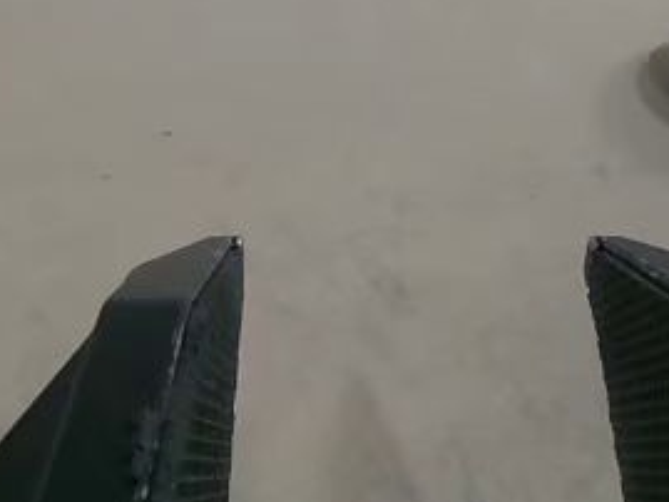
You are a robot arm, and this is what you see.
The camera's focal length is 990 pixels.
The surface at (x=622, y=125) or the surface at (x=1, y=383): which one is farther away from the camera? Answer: surface at (x=622, y=125)
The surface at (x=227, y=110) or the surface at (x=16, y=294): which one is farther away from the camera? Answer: surface at (x=227, y=110)
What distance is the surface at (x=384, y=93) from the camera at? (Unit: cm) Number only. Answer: 29.5
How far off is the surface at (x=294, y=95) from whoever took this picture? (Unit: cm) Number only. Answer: 29.1
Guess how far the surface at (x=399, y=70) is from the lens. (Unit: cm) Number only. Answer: 30.7
